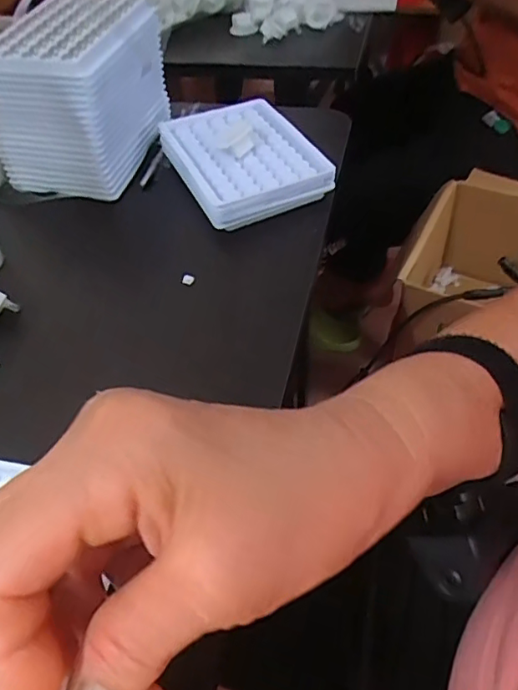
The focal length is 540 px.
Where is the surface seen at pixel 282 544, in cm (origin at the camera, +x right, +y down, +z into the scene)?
(0.6, 5.0, 13.6)

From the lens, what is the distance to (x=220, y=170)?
40.6 centimetres

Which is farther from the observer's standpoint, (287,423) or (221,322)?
(221,322)

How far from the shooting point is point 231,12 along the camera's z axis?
0.606m

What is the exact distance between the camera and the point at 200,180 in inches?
15.31

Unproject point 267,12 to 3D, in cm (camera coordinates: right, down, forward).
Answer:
(1.0, -36.1, 58.9)

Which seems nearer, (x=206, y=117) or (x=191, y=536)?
(x=191, y=536)

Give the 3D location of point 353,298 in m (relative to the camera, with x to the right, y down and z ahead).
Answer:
(0.226, -0.110, 1.292)

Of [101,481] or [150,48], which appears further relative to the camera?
[150,48]

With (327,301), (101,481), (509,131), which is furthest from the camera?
(327,301)

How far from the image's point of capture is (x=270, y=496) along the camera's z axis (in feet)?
0.446

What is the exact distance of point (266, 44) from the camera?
589 millimetres

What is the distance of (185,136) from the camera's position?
437 mm

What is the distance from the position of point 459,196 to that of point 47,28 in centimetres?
49.3

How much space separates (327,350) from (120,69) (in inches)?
35.53

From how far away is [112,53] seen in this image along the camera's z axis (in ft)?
1.242

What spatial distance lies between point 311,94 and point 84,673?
0.613 meters

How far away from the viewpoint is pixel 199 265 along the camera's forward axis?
453 mm

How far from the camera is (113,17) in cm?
40.7

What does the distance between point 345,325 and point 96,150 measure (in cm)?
96.7

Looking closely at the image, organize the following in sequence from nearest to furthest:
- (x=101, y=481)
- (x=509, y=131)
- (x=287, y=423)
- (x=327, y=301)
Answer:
(x=101, y=481) → (x=287, y=423) → (x=509, y=131) → (x=327, y=301)

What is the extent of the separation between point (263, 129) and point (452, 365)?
0.967 feet

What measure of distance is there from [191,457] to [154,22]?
40.8 centimetres
